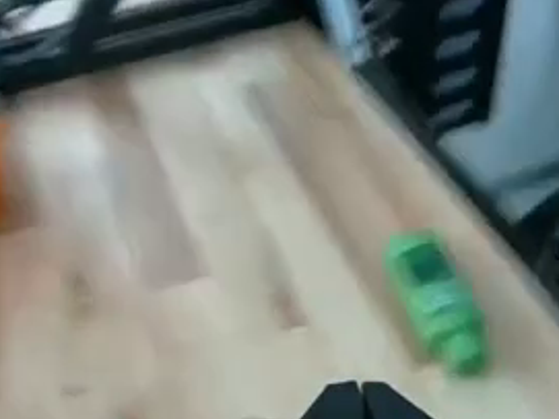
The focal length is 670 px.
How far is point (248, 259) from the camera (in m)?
0.457
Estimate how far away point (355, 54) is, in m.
0.615
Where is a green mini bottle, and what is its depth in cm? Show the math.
Position in the image: (436, 292)
Endpoints: (411, 317), (470, 289)
Size in pixels = sqrt((470 - 411)**2 + (317 - 289)**2) = 65 px
Real size ~ 4.0 cm
Distance from the camera = focal length * real size / size in pixels = 670 * 4.0 / 65 = 41.2 cm
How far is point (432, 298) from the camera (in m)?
0.385
